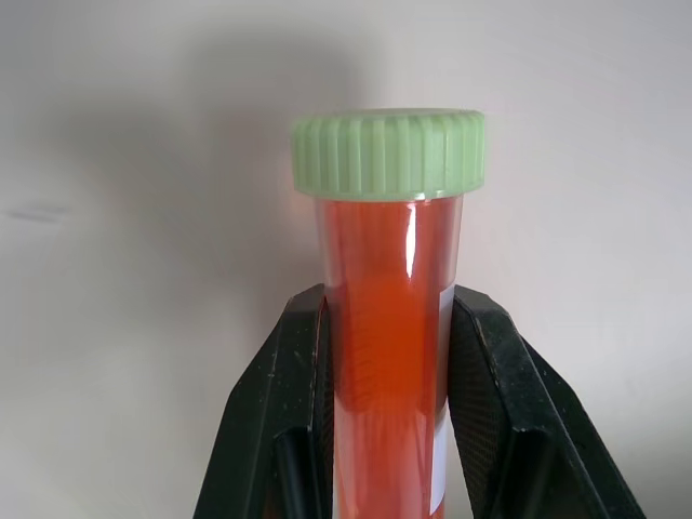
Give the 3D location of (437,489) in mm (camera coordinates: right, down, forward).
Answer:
(20, 50, 93)

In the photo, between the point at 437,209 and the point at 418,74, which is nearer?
the point at 437,209

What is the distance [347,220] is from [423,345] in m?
0.027

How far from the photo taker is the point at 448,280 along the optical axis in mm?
79

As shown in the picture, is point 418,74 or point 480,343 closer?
point 480,343

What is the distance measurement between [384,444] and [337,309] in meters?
0.030

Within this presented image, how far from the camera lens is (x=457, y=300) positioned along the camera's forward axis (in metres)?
0.082

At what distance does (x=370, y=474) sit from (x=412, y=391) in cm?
2.3

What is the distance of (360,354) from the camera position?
3.16 inches

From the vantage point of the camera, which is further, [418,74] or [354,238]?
[418,74]

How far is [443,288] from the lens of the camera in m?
0.078

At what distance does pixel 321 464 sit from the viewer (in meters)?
0.063

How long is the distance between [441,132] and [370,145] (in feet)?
0.036

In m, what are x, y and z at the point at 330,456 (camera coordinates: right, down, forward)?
(-0.003, 0.033, 0.073)

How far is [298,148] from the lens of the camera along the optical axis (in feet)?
0.237

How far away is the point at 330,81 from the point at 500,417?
0.272 ft

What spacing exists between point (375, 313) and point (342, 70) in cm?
6.2

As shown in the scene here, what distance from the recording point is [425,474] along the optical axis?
8.9 centimetres

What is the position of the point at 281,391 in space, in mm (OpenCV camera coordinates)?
(-9, 19, 63)

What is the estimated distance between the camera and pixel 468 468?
0.248 ft

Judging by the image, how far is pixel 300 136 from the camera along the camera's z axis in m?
0.072
